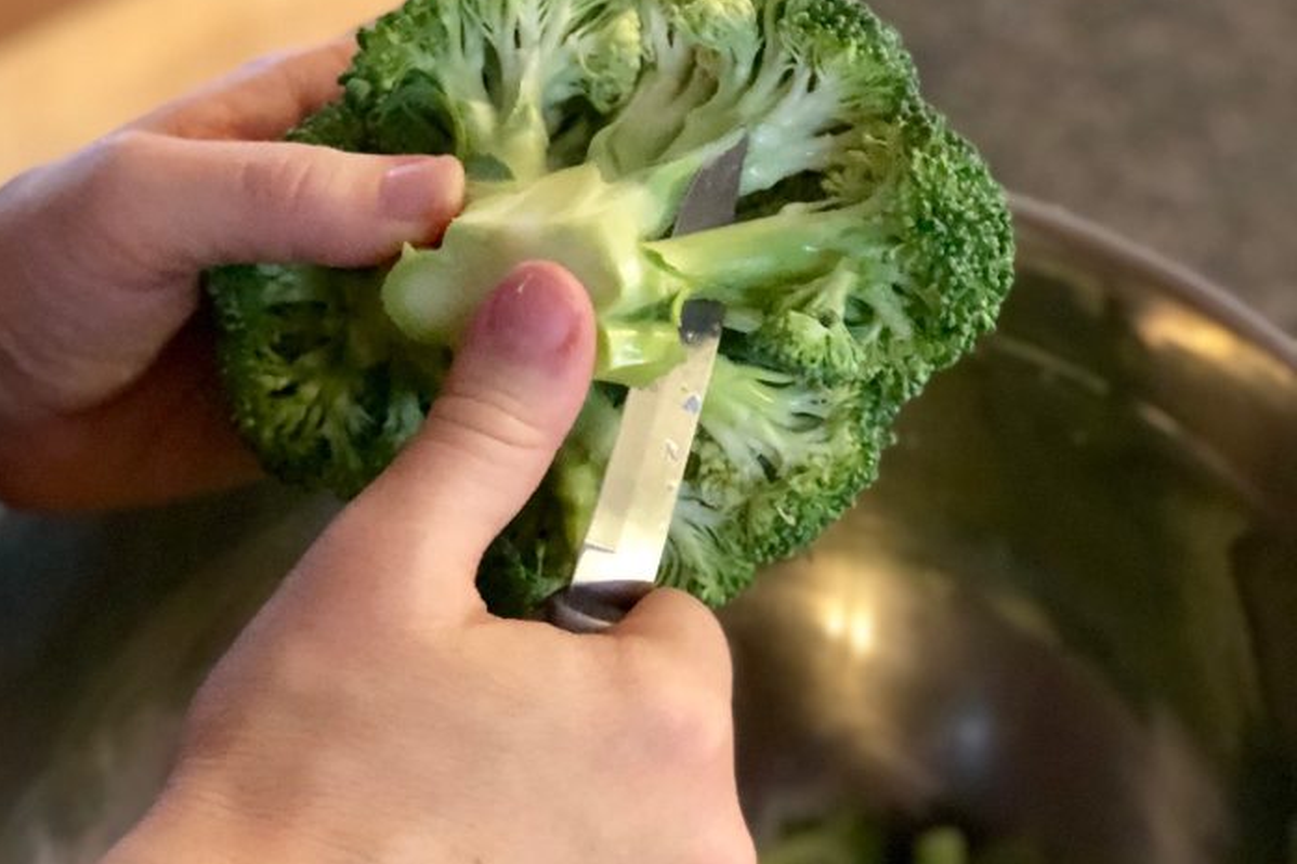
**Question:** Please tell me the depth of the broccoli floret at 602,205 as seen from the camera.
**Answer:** around 23.0 inches

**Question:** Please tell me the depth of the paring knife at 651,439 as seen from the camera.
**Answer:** around 23.2 inches

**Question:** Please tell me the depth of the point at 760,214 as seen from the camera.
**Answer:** around 24.2 inches

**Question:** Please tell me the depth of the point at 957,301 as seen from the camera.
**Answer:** around 23.6 inches

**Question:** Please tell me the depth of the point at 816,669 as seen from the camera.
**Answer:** around 30.7 inches

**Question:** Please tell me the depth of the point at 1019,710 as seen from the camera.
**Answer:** around 29.9 inches

